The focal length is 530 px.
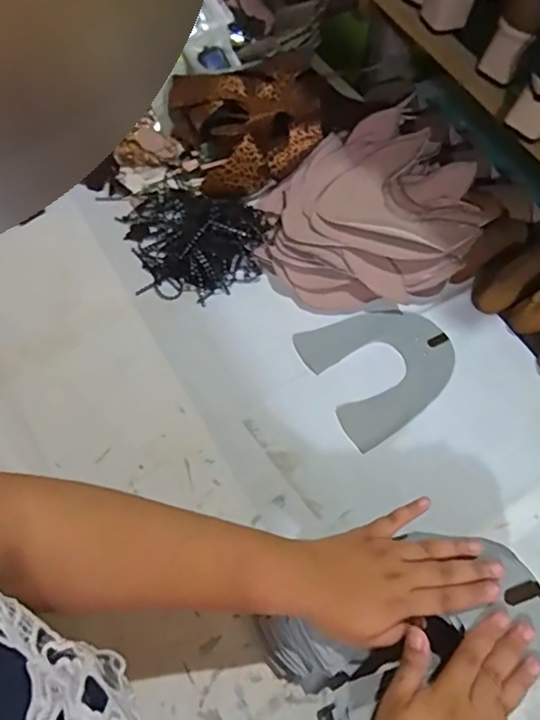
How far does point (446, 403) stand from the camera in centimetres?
56.9

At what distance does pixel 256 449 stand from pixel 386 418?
0.464 ft

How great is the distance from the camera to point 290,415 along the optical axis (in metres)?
0.551

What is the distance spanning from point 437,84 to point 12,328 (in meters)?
0.960

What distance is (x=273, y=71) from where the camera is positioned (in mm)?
702

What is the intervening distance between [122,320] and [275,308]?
17.4 cm

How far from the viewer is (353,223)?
24.14 inches

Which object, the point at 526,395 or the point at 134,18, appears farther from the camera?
the point at 134,18

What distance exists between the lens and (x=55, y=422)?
522 mm

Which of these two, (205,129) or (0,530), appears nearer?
(0,530)

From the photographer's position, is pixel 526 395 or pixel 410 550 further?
pixel 526 395

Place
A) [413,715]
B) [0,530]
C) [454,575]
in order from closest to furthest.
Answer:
[0,530], [413,715], [454,575]

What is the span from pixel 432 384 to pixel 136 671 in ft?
1.284

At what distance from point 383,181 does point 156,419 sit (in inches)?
15.41

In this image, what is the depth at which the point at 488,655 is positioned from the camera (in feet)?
1.232

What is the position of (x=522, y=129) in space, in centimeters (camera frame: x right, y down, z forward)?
(28.5, -26.1, 60.3)

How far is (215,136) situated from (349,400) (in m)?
0.372

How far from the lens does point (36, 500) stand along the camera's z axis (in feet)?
1.000

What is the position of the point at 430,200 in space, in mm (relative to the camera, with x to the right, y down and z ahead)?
(194, -193, 645)

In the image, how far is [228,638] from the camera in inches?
17.65

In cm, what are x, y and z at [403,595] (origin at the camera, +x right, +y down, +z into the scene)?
(9.8, 17.4, 39.3)

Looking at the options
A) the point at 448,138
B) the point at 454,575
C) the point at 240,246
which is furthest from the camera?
the point at 448,138

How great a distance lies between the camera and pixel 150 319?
0.602 metres
